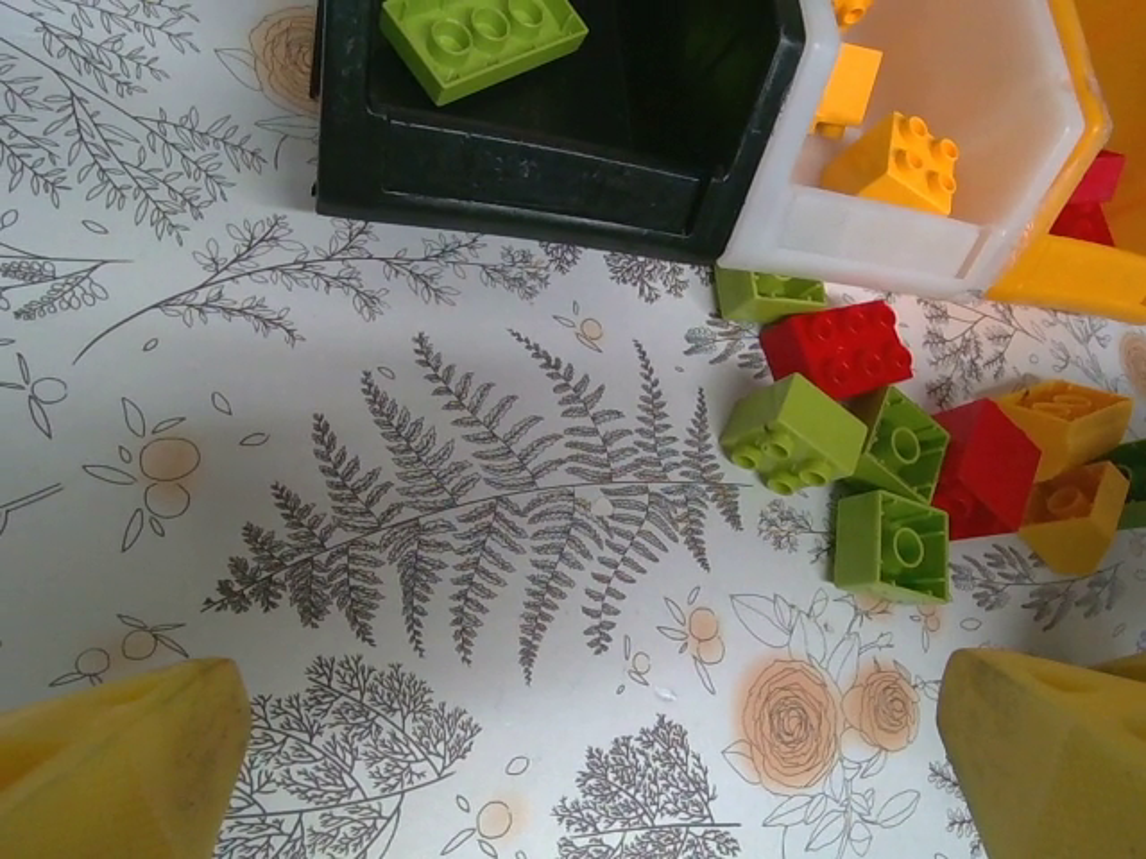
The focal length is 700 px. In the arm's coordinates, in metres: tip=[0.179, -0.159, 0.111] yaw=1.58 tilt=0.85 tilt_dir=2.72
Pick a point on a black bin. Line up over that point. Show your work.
Black bin: pixel (598, 178)
Going straight down, the gripper lands at: (425, 669)
Error right in the picture ≈ 0.031 m
Error up in the picture ≈ 0.130 m
Picture right, in the arm's axes = (cos(yaw), sin(yaw)) = (cos(1.58), sin(1.58)) = (-0.009, 1.000)
Picture up, in the arm's axes = (-sin(yaw), cos(yaw)) = (-1.000, -0.009)
Move = error right * picture right + error up * picture up = 0.031 * (-0.009, 1.000) + 0.130 * (-1.000, -0.009) = (-0.130, 0.030) m
Target = tip + move = (0.179, -0.159) + (-0.130, 0.030) = (0.049, -0.129) m
Distance to move = sqrt((-0.130)^2 + 0.030^2) = 0.133 m
Lined up already (within 0.02 m)? 0.133 >= 0.02, so no
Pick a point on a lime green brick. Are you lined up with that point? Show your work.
Lime green brick: pixel (462, 45)
Going straight down, the gripper lands at: (425, 669)
Error right in the picture ≈ -0.002 m
Error up in the picture ≈ 0.190 m
Picture right, in the arm's axes = (cos(yaw), sin(yaw)) = (cos(1.58), sin(1.58)) = (-0.009, 1.000)
Picture up, in the arm's axes = (-sin(yaw), cos(yaw)) = (-1.000, -0.009)
Move = error right * picture right + error up * picture up = -0.002 * (-0.009, 1.000) + 0.190 * (-1.000, -0.009) = (-0.190, -0.004) m
Target = tip + move = (0.179, -0.159) + (-0.190, -0.004) = (-0.011, -0.163) m
Distance to move = sqrt((-0.190)^2 + (-0.004)^2) = 0.190 m
Lined up (within 0.02 m)? 0.190 >= 0.02, so no
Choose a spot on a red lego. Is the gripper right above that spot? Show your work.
Red lego: pixel (849, 349)
Going straight down, the gripper lands at: (425, 669)
Error right in the picture ≈ 0.138 m
Error up in the picture ≈ 0.105 m
Picture right, in the arm's axes = (cos(yaw), sin(yaw)) = (cos(1.58), sin(1.58)) = (-0.009, 1.000)
Picture up, in the arm's axes = (-sin(yaw), cos(yaw)) = (-1.000, -0.009)
Move = error right * picture right + error up * picture up = 0.138 * (-0.009, 1.000) + 0.105 * (-1.000, -0.009) = (-0.106, 0.137) m
Target = tip + move = (0.179, -0.159) + (-0.106, 0.137) = (0.073, -0.022) m
Distance to move = sqrt((-0.106)^2 + 0.137^2) = 0.173 m
Lined up (within 0.02 m)? 0.173 >= 0.02, so no
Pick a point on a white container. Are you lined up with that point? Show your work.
White container: pixel (976, 67)
Going straight down, the gripper lands at: (425, 669)
Error right in the picture ≈ 0.181 m
Error up in the picture ≈ 0.212 m
Picture right, in the arm's axes = (cos(yaw), sin(yaw)) = (cos(1.58), sin(1.58)) = (-0.009, 1.000)
Picture up, in the arm's axes = (-sin(yaw), cos(yaw)) = (-1.000, -0.009)
Move = error right * picture right + error up * picture up = 0.181 * (-0.009, 1.000) + 0.212 * (-1.000, -0.009) = (-0.214, 0.179) m
Target = tip + move = (0.179, -0.159) + (-0.214, 0.179) = (-0.035, 0.020) m
Distance to move = sqrt((-0.214)^2 + 0.179^2) = 0.279 m
Lined up (within 0.02 m)? 0.279 >= 0.02, so no
